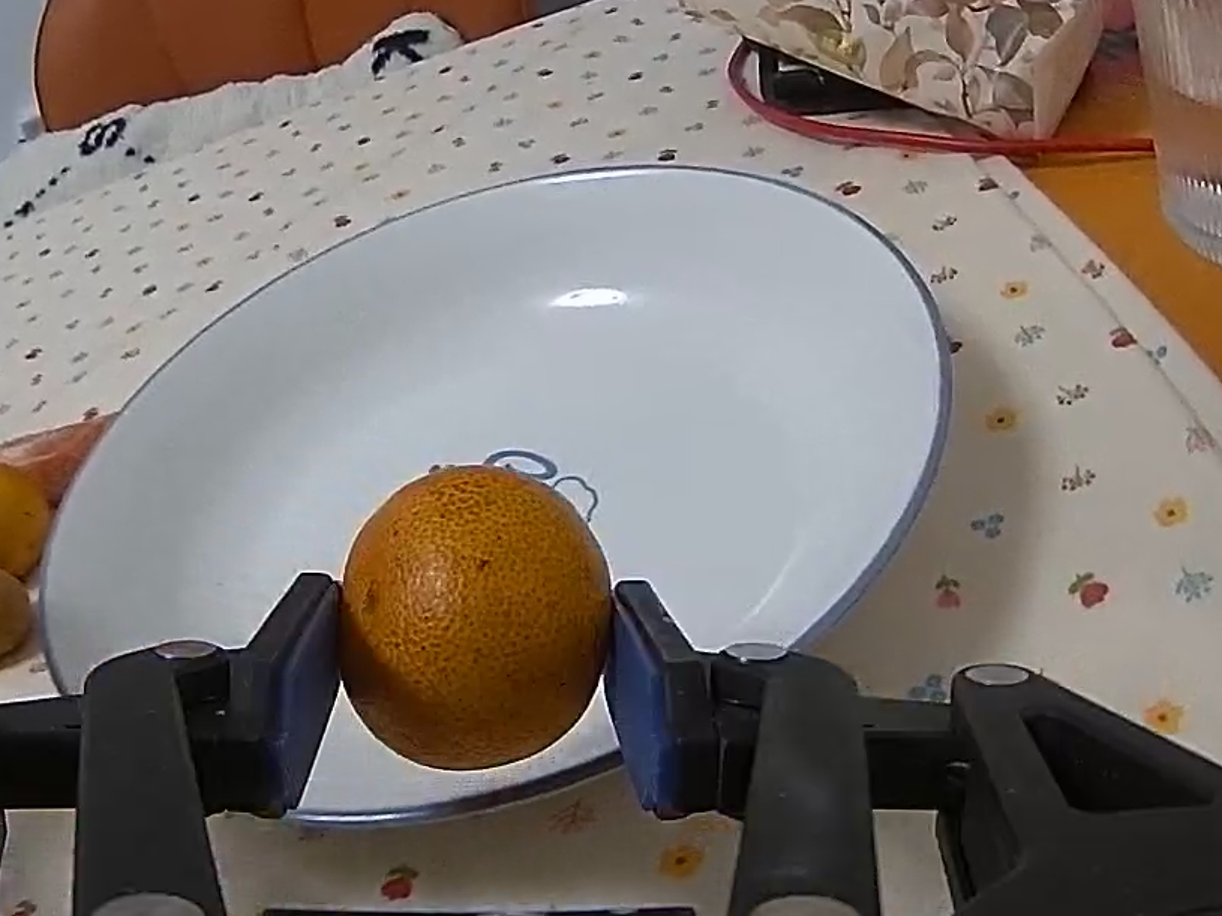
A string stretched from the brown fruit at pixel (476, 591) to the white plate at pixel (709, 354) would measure 6.5 in.
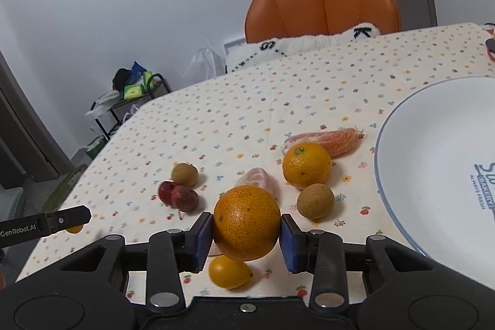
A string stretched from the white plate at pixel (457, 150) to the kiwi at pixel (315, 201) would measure 5.1 in.
